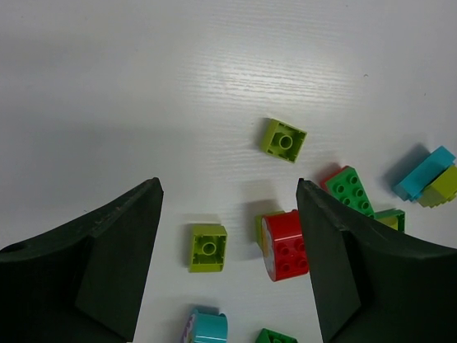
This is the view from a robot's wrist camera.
### Quick check: is the green brick at (209, 237) more than 2 centimeters wide? Yes or no?
yes

### The green brick at (209, 237) stays put; if you carried the red lego at (282, 240) there, would you move it right or left across the image?
left

